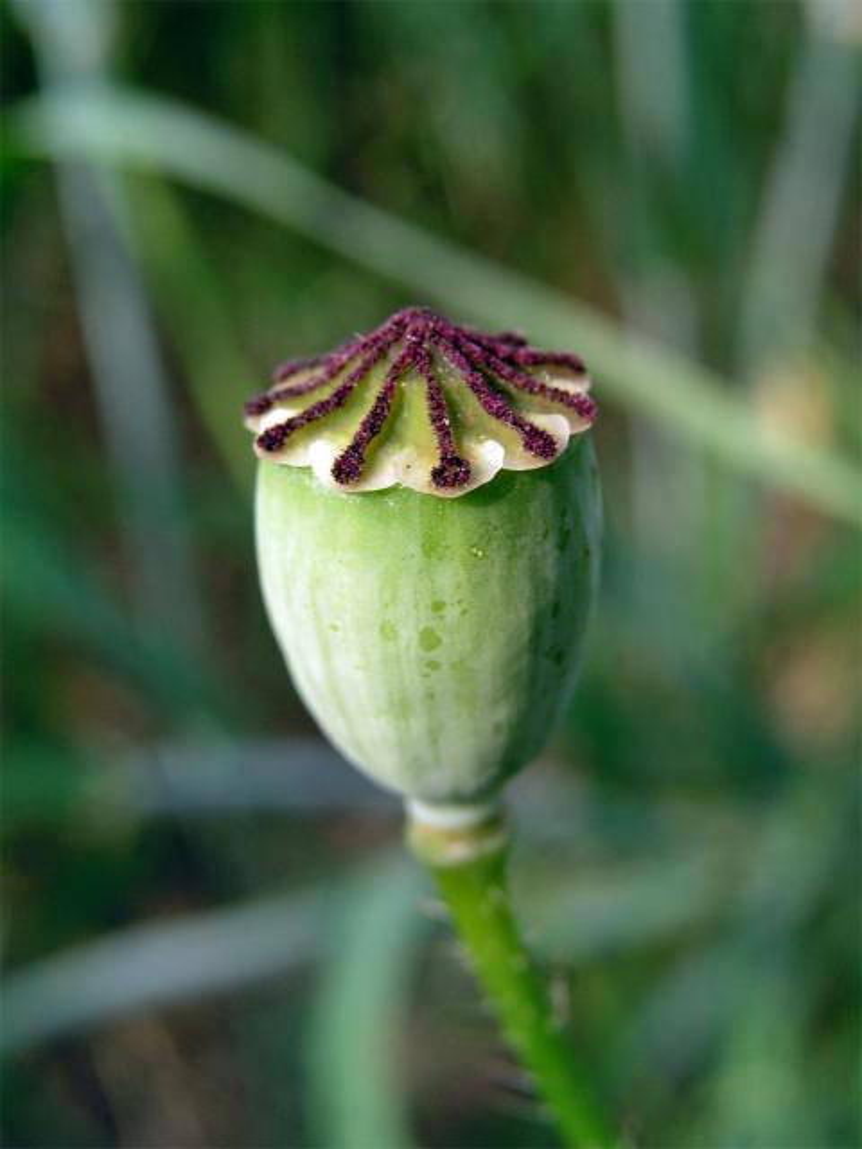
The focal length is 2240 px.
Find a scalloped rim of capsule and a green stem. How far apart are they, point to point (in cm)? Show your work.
Scalloped rim of capsule: at (417, 462), depth ~ 7.1 cm
Green stem: at (509, 970), depth ~ 7.9 cm
Difference in the image plane ~ 1.8 cm
Depth difference = 7.9 - 7.1 = 0.8 cm
Distance = sqrt(difference in the image plane**2 + depth difference**2) = sqrt(1.8**2 + 0.8**2) = 2.0 cm
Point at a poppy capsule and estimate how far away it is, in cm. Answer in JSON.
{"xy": [430, 548], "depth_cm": 7.1}
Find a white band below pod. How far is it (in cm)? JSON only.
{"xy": [451, 814], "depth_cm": 8.0}
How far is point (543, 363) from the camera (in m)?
0.08
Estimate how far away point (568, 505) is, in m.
0.07
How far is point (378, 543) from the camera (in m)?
0.07
